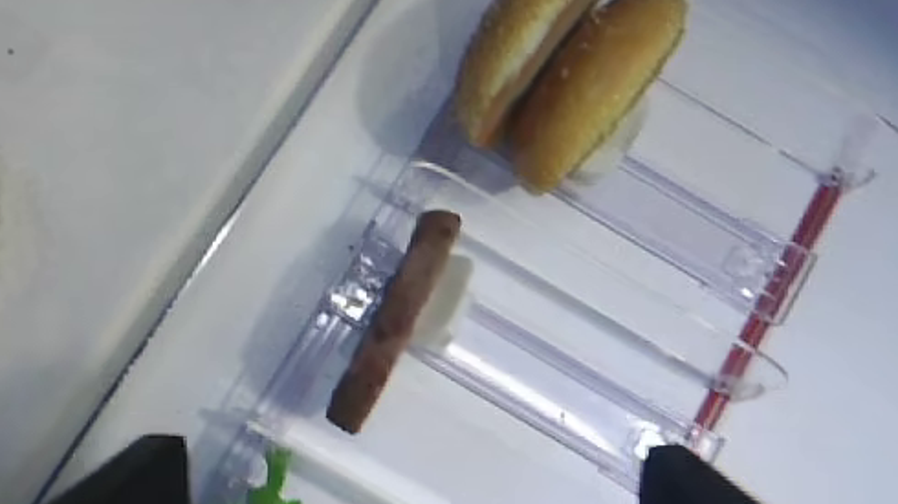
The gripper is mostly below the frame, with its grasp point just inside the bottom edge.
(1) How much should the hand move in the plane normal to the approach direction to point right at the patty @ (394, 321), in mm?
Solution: 9 millimeters left, 47 millimeters down
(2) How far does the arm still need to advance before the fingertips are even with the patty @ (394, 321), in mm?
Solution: ~169 millimeters
